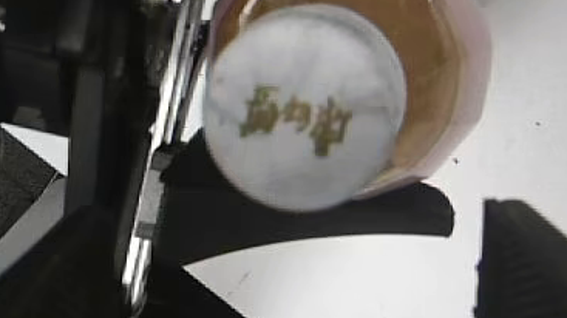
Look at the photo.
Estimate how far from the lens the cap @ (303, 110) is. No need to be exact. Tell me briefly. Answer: Its depth is about 10 cm.
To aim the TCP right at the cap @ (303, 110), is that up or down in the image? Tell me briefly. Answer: Move the hand up.
